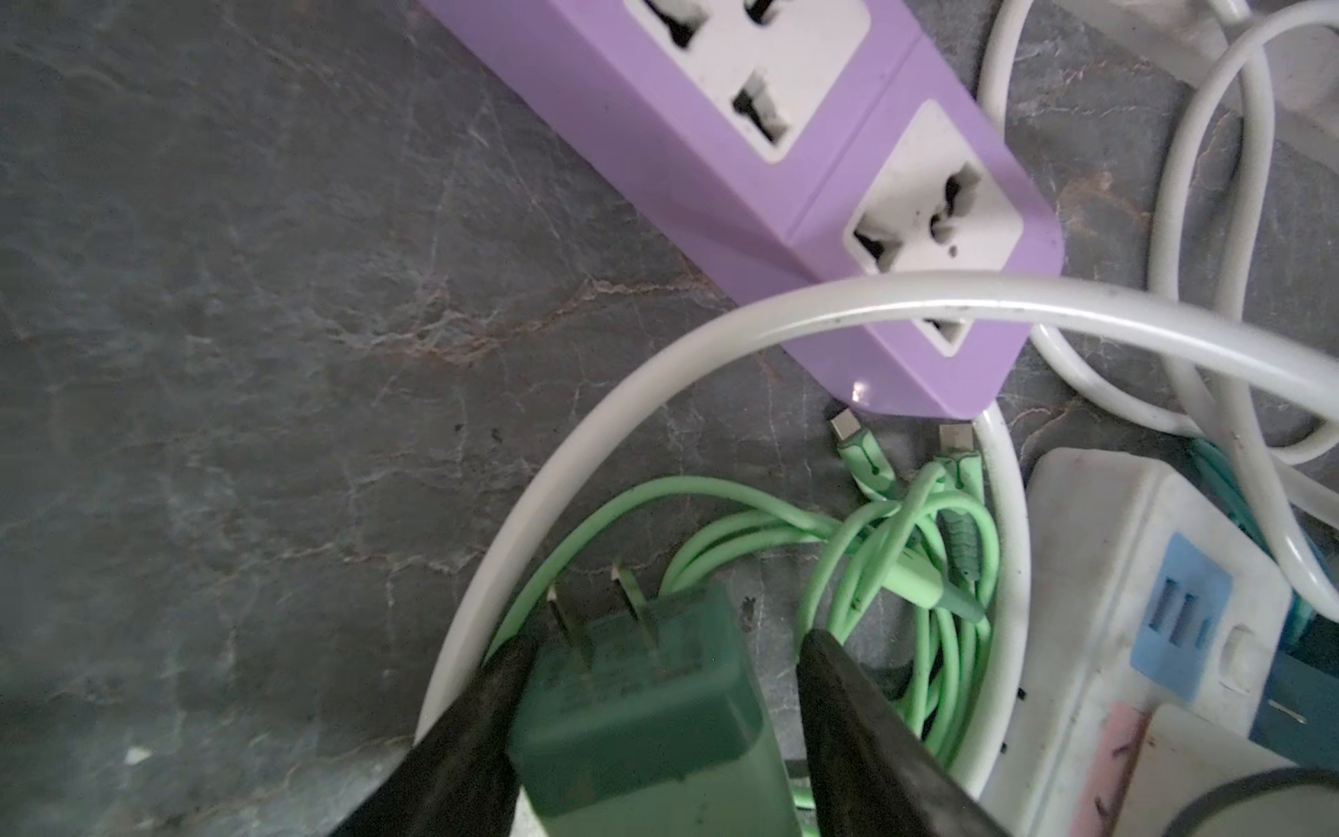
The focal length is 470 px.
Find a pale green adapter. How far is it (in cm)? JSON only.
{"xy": [644, 751], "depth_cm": 6.9}
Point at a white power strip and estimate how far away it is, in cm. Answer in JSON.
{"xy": [1160, 597], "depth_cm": 11.7}
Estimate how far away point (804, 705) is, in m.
0.086
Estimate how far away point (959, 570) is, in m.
0.124
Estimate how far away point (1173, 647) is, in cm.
11.9
